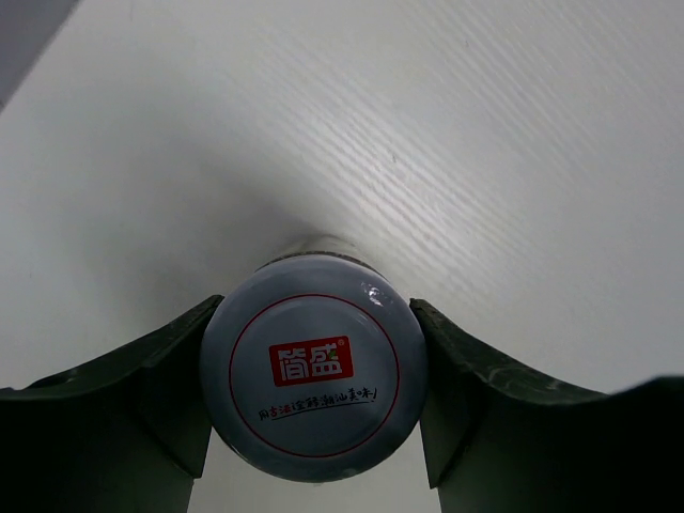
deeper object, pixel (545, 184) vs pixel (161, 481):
pixel (545, 184)
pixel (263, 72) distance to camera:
0.191 meters
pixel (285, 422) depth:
0.103 meters
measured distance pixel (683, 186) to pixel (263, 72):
0.217 meters
